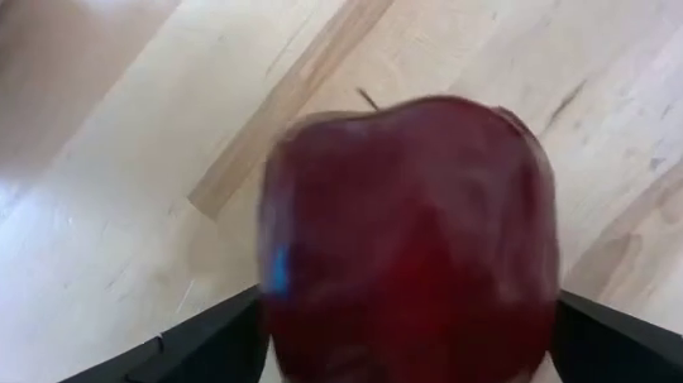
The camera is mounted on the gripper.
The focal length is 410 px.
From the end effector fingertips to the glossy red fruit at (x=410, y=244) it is 4.0 cm.
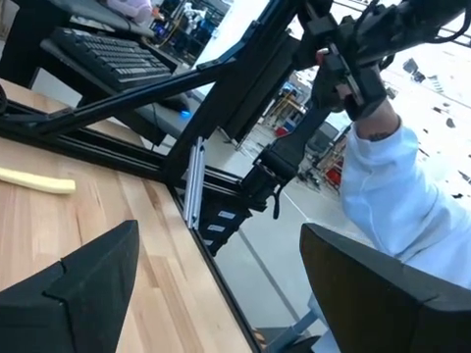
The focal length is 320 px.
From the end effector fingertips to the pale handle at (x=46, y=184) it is 31.1 cm.
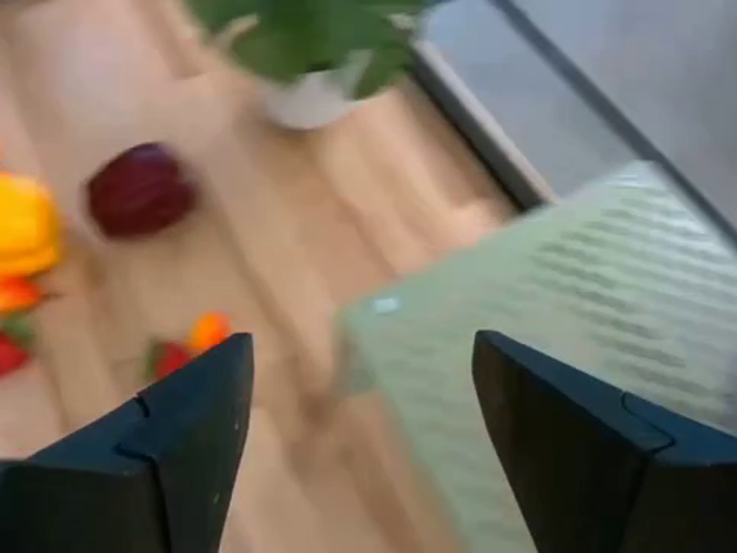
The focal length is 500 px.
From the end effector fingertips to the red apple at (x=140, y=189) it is 31.0 cm.
